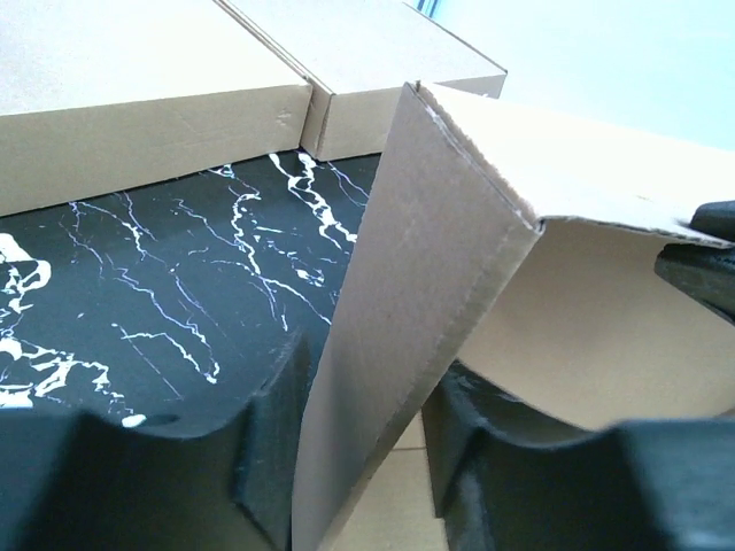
What's the depth to the spot at (377, 338)?
[A] 23 cm
[B] 3 cm
[C] 6 cm
[D] 12 cm
Answer:
D
Can you tell me which is farther away, the spot at (667, 44) or the spot at (318, 156)?
[A] the spot at (667, 44)
[B] the spot at (318, 156)
Answer:
A
Tell me the distance from the viewpoint to the spot at (671, 43).
[A] 26 cm
[B] 52 cm
Answer:
B
whats closer to the camera the spot at (345, 102) or the spot at (100, 394)
[A] the spot at (345, 102)
[B] the spot at (100, 394)
Answer:
B
What depth would a depth sensor at the camera report for the spot at (56, 301)?
[A] 24 cm
[B] 140 cm
[C] 77 cm
[D] 43 cm
Answer:
A
